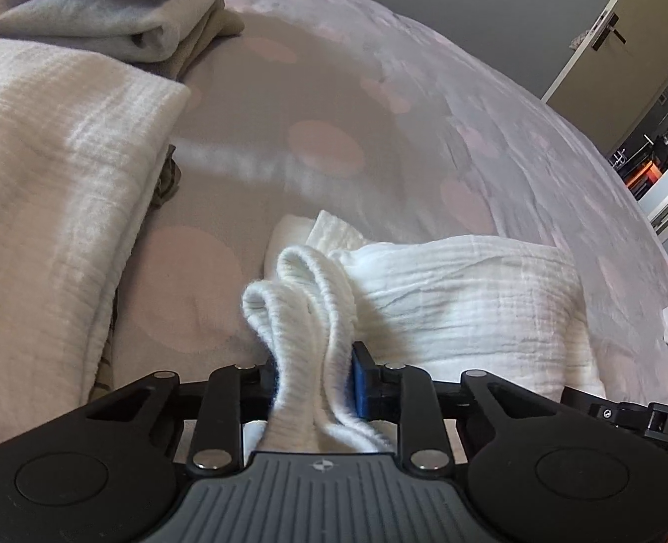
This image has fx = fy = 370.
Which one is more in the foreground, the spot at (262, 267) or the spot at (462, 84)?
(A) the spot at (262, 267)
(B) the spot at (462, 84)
A
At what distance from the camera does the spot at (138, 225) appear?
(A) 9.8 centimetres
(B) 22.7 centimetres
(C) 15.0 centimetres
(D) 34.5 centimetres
C
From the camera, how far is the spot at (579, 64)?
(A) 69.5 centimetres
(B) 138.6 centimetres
B
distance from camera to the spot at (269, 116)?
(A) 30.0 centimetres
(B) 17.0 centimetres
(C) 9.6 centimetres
A
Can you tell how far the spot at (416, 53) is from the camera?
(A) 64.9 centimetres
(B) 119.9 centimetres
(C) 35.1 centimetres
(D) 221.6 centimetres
A
